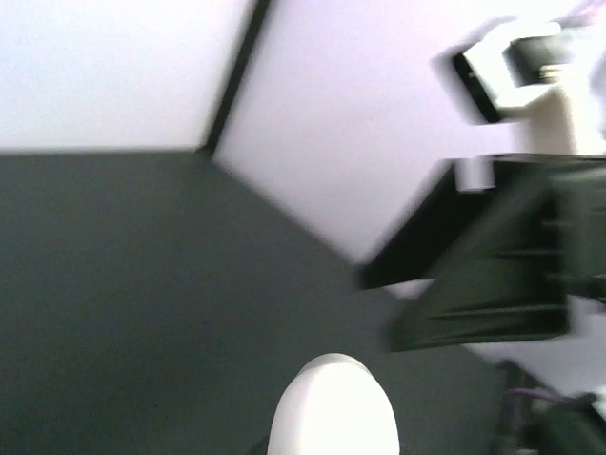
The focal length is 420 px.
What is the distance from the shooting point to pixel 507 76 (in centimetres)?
18.9

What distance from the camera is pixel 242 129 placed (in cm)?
86.9

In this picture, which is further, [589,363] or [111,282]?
[589,363]

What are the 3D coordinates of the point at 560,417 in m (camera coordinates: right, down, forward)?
(0.231, 0.170, 0.353)

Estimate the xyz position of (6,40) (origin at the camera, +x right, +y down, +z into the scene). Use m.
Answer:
(-0.357, -0.225, 0.521)

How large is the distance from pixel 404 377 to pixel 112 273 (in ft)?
1.204

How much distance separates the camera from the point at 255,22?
2.604 ft

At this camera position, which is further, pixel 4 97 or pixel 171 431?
pixel 4 97

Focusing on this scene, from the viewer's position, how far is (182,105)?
789 millimetres

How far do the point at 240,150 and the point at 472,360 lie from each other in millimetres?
593

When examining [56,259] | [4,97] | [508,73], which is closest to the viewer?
[508,73]

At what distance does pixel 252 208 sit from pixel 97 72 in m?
0.307

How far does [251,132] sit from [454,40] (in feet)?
1.386

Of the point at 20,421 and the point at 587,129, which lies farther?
the point at 20,421

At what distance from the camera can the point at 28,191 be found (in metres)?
0.520

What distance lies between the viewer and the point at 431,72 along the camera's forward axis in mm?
647

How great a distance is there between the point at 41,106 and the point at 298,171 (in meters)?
0.418

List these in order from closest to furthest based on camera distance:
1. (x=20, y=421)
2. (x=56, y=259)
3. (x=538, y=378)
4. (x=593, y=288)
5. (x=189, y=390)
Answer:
(x=593, y=288) < (x=20, y=421) < (x=189, y=390) < (x=56, y=259) < (x=538, y=378)

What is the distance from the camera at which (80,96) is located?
2.073 ft

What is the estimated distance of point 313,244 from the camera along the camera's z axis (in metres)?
0.711

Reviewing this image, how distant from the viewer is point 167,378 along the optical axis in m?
0.380

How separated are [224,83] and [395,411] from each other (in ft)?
2.216

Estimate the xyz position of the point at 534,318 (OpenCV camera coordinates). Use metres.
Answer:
(0.094, 0.037, 0.162)
